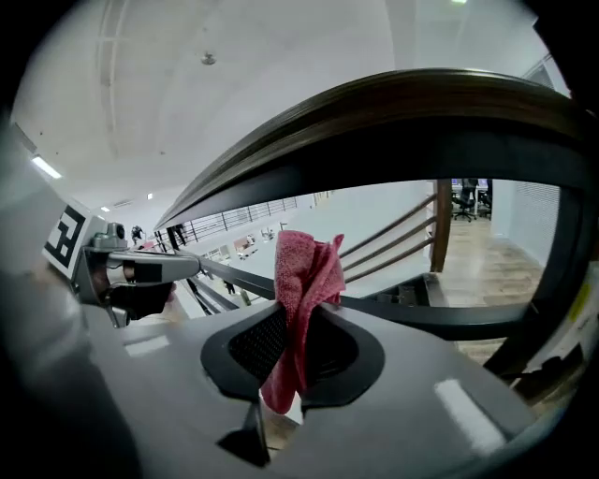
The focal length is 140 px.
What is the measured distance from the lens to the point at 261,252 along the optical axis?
249.4 cm

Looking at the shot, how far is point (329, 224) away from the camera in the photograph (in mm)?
1594

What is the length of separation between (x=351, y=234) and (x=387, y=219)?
408 mm

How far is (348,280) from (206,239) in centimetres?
433.2

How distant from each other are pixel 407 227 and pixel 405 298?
0.65m

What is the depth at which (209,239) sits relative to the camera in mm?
4016

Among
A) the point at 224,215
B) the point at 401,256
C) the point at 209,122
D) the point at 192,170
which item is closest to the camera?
the point at 401,256

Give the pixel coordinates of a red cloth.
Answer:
(303, 271)

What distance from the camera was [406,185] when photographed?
104.4 cm

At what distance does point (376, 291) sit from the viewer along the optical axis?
1.44 m

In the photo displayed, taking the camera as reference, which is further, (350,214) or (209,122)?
(209,122)

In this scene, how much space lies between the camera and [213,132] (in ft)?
10.05

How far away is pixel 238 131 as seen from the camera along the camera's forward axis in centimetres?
337.0

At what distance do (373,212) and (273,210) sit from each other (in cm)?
582.9

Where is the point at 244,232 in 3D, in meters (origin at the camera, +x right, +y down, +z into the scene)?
(-2.078, -0.055, 5.139)

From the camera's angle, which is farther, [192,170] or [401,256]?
[192,170]

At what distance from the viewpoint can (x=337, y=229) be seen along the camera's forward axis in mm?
1556

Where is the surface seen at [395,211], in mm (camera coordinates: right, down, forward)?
(897, -206, 1158)
